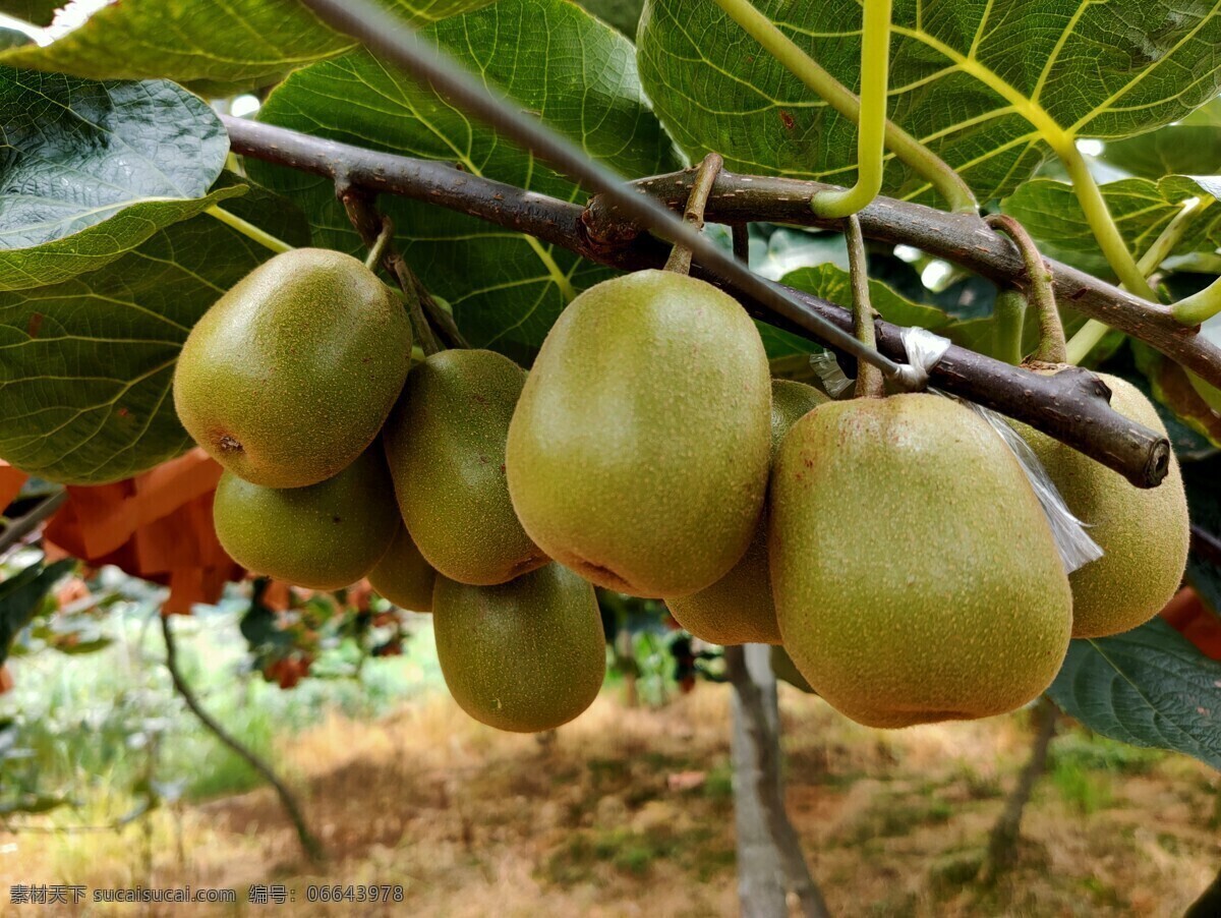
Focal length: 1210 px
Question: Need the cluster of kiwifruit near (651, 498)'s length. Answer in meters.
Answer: 0.204 m

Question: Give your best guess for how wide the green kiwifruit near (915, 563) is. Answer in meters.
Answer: 0.054 m

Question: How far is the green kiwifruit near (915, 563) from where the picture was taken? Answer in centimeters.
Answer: 22.3 cm

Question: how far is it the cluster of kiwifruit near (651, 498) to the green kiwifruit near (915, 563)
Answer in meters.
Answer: 0.050 m

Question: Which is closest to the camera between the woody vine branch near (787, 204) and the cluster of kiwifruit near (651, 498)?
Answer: The cluster of kiwifruit

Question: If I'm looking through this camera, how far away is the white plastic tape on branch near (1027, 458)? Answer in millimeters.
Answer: 261 mm

